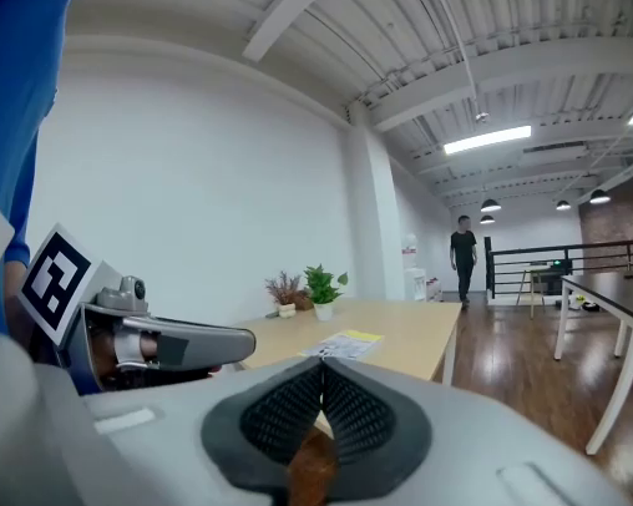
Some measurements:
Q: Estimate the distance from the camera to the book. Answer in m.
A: 0.577 metres
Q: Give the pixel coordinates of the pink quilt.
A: not in this picture
